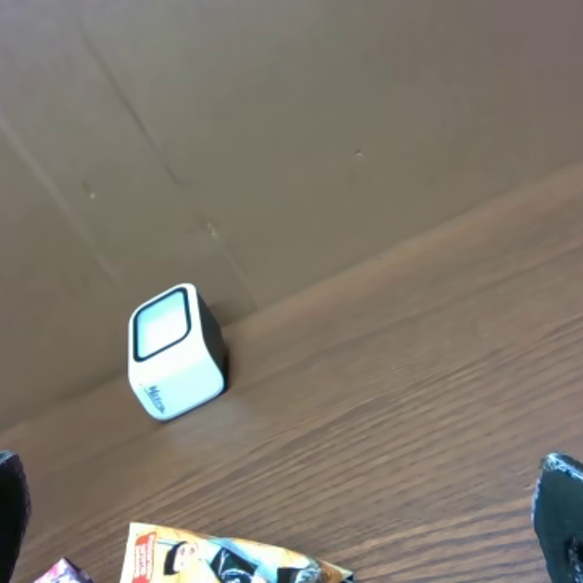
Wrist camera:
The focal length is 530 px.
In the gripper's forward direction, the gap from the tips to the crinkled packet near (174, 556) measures 0.13 m.
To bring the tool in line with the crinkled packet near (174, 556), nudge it left.
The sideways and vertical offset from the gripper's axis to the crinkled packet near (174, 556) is 0.06 m left and 0.18 m down.
